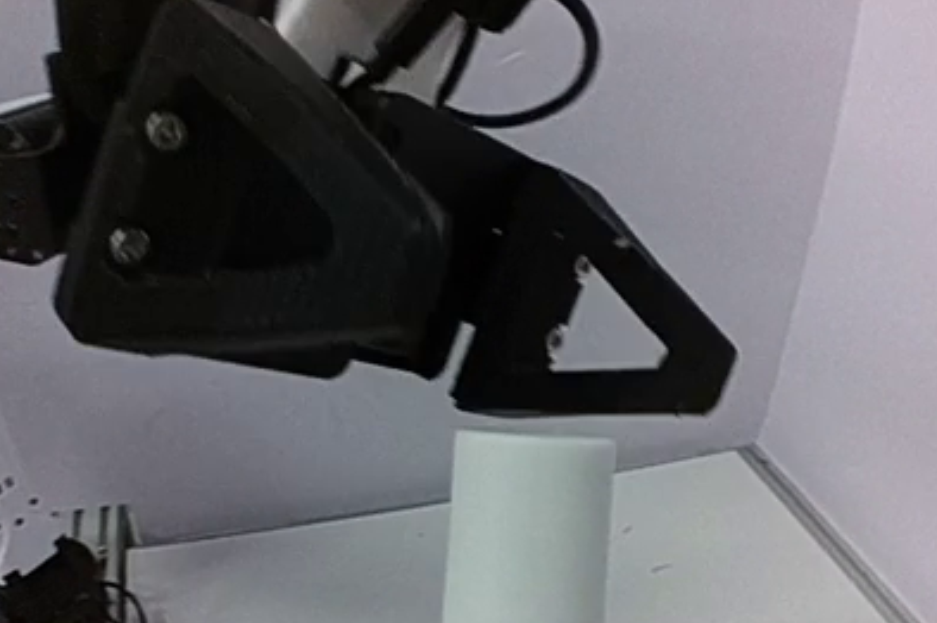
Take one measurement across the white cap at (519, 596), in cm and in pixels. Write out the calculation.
Physical span ≈ 1.4 cm
Edge pixels: (446, 592), (605, 602)
Span in the image = √((605 − 446)² + (602 − 592)²) = 159 px
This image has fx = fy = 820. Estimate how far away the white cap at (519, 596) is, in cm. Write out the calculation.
Depth = focal length × physical span / span in the image = 820 × 1.4 / 159 = 7.2 cm
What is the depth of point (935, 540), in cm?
74.3
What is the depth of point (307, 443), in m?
0.785
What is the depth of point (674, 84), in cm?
72.4
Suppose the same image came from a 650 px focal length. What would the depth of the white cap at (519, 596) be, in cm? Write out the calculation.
Depth = focal length × physical span / span in the image = 650 × 1.4 / 159 = 5.7 cm
